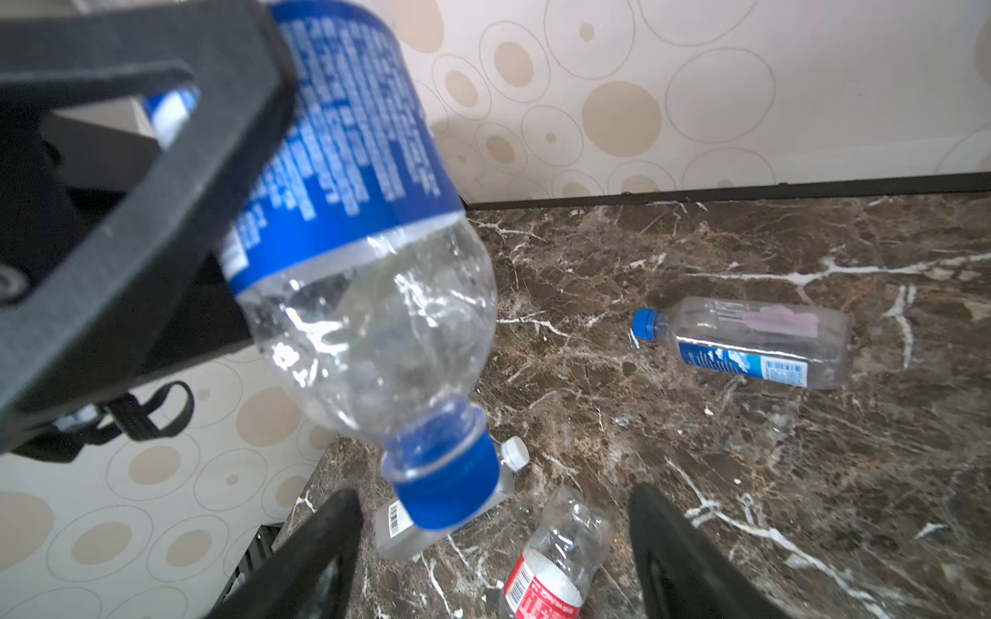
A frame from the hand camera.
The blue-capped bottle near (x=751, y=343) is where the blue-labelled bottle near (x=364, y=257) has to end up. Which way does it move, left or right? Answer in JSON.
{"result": "right"}
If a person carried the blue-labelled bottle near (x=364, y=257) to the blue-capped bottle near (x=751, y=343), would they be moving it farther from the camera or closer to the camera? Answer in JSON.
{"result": "farther"}
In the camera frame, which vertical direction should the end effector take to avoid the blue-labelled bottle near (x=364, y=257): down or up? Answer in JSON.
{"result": "down"}
